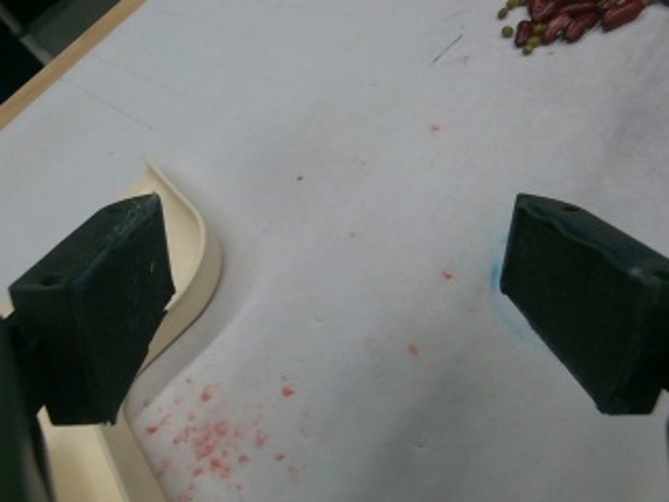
Let me know the depth of the point at (99, 362). (Unit: centimeters) Roughly is fine. Number only.
7
Let me know the depth of the point at (195, 314). (Unit: centimeters) Roughly is fine. Number only.
18
Let me know the depth of the point at (590, 427). (Unit: centimeters) Roughly is fine. Number only.
12
Let me know the depth of the point at (525, 107). (Unit: centimeters) Roughly is fine. Number only.
19
Let me know the depth of the point at (262, 381). (Unit: centimeters) Roughly is fine. Number only.
16
Let me know the depth of the point at (251, 174). (Unit: centimeters) Roughly is fine. Number only.
22
